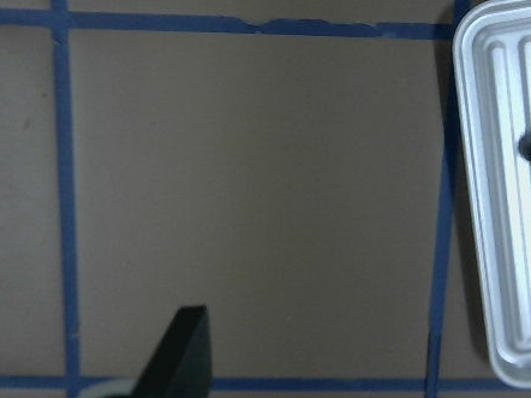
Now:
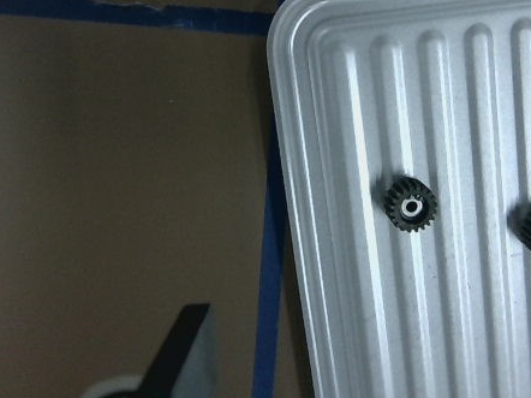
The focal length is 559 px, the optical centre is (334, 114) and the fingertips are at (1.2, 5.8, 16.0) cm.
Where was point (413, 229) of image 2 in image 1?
out of view
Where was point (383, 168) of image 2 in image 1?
[526, 128]
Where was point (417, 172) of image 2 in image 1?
out of view
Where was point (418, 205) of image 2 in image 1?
out of view
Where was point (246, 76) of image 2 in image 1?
[433, 69]
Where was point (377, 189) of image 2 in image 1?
[522, 143]
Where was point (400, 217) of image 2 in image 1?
out of view
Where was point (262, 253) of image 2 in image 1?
[439, 193]
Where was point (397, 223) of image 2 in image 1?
out of view
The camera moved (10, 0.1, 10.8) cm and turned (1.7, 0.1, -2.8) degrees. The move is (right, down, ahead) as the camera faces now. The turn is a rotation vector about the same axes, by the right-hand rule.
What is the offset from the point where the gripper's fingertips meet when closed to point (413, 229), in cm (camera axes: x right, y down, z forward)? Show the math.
Match in image 1: out of view, so can't triangulate
Estimated depth ≈ 24.5 cm
Right of the camera = (x - centre x) · depth / focal length = (413 - 334) · 24.5 / 559 = 3.5 cm
Down from the camera = (y - centre y) · depth / focal length = (229 - 114) · 24.5 / 559 = 5.0 cm
From the fingertips = (right, down, depth) - fingertips = (3.5, 5.0, 24.5) - (1.2, 5.8, 16.0) = (2.3, -0.8, 8.5) cm
Between the fingers? no
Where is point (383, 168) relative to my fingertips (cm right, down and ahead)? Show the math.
Match in image 1: (526, 128)
Lens distortion: small
With the camera's turn undone = (526, 128) rotated by (-1.7, -0.1, 2.8) degrees = (524, 154)
Disparity in x = 524 - 383 = 141 px
Pixels from centre = 524 - 334 = 190 px
Depth = (focal length · move right - pixels from centre · move ahead) / disparity = (559 · 10 - 190 · 10.8) / 141 = (5590 - 2052) / 141 = 3538 / 141 = 25.1 cm
Right of the camera = (x - centre x) · depth / focal length = (383 - 334) · 25.1 / 559 = 2.2 cm
Down from the camera = (y - centre y) · depth / focal length = (168 - 114) · 25.1 / 559 = 2.4 cm
From the fingertips = (right, down, depth) - fingertips = (2.2, 2.4, 25.1) - (1.2, 5.8, 16.0) = (1.0, -3.4, 9.1) cm
Between the fingers? no
